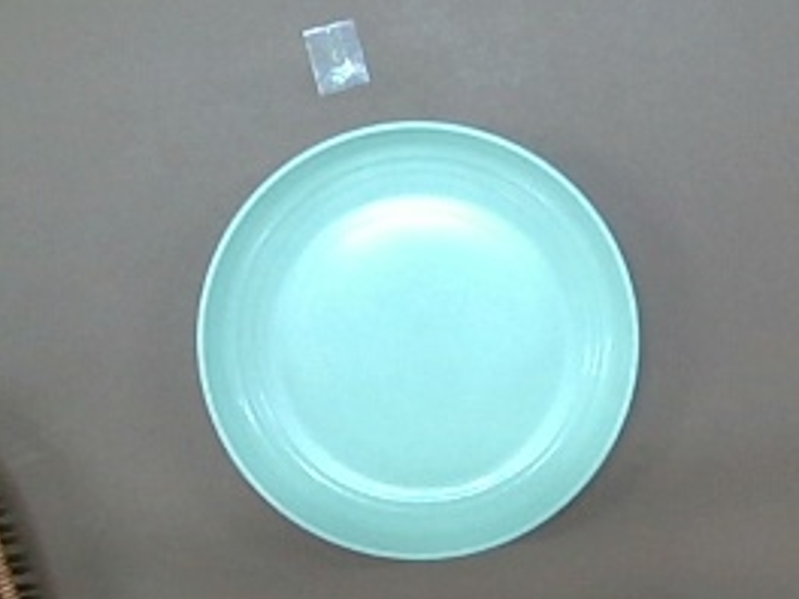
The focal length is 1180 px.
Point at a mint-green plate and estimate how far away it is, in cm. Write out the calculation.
Position in the image: (416, 322)
Edge pixels: (198, 340), (637, 340)
Span in the image = 637 - 198 = 439 px
Real span ≈ 19.7 cm
Distance from the camera = focal length × real span / span in the image = 1180 × 19.7 / 439 = 53.0 cm
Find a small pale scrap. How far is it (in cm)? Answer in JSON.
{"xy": [334, 43], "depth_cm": 53.5}
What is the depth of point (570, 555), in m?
0.564
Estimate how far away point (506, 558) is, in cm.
56.4
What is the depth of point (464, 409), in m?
0.550
